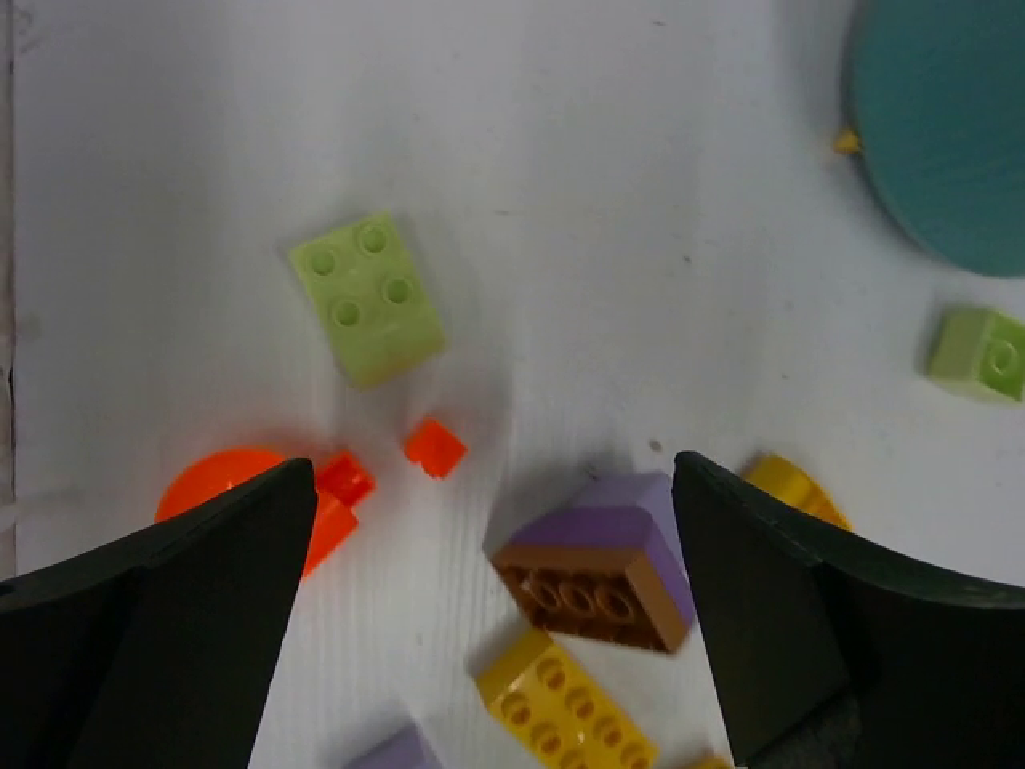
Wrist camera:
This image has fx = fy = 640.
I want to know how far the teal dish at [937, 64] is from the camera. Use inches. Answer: 8.7 inches
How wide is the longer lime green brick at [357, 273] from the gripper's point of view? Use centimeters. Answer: 3.1 centimeters
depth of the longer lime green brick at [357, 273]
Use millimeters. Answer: 186 millimeters
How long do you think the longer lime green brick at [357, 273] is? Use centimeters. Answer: 4.7 centimeters
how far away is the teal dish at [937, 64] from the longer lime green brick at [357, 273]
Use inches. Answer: 8.4 inches
